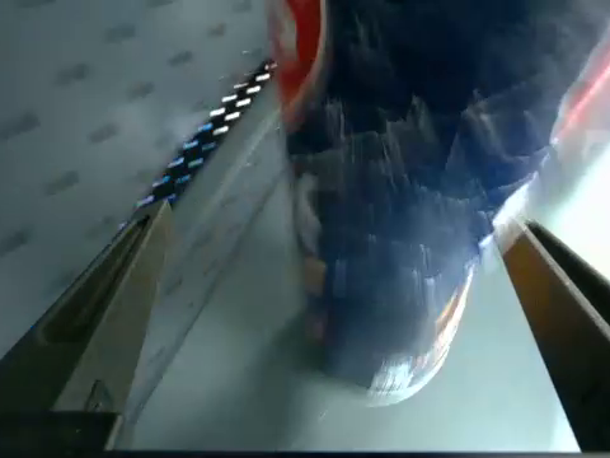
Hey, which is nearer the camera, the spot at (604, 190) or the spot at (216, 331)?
the spot at (216, 331)
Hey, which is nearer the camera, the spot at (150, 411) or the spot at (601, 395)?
the spot at (601, 395)
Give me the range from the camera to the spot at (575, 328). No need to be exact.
9 centimeters
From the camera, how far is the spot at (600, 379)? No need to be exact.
8 centimeters
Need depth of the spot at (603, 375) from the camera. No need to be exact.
8 centimeters
